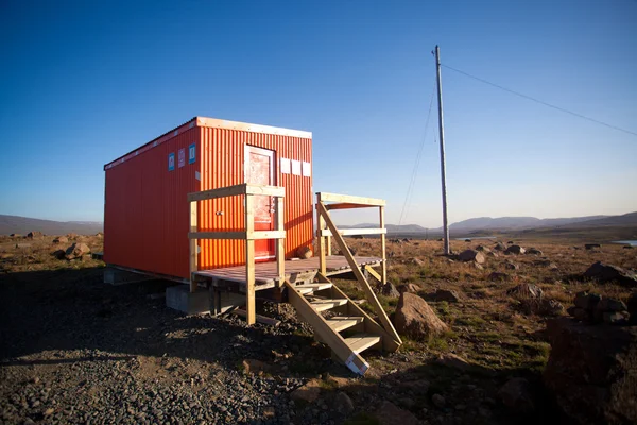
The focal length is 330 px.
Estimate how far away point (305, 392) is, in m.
4.242
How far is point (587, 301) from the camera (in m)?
4.078
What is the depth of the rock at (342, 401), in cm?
402.3
